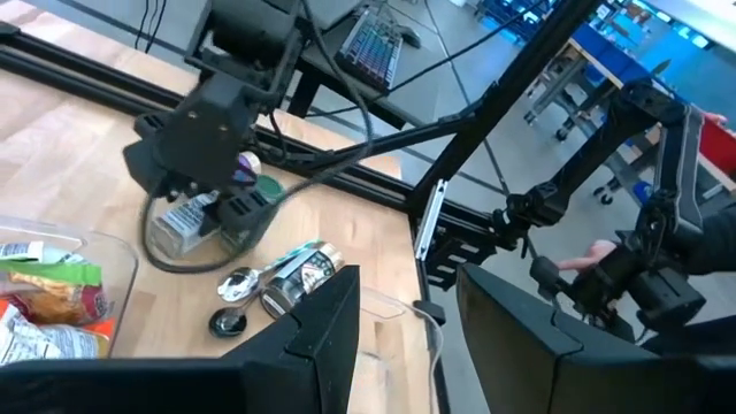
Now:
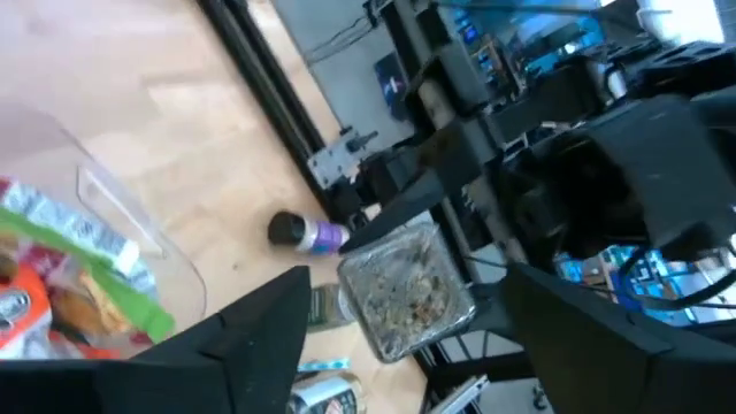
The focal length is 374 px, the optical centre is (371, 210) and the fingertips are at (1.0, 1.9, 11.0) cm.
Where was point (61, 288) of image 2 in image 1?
[16, 293]
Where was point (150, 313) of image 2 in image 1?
[82, 272]
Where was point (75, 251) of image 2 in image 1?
out of view
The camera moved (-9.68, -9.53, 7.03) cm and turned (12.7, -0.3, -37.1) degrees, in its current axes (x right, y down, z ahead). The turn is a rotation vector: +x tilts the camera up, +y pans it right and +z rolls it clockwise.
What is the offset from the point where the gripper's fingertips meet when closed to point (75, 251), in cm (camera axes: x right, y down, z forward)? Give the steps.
Same point in image 1: out of view, so can't triangulate
Depth by eye ≈ 18.5 cm
Right of the camera ≈ -14.8 cm
Down from the camera ≈ 2.0 cm
From the fingertips = (right, down, depth) − fingertips = (-14.8, 2.0, 18.5) − (1.0, 1.9, 11.0) = (-15.8, 0.1, 7.5) cm
Between the fingers? no
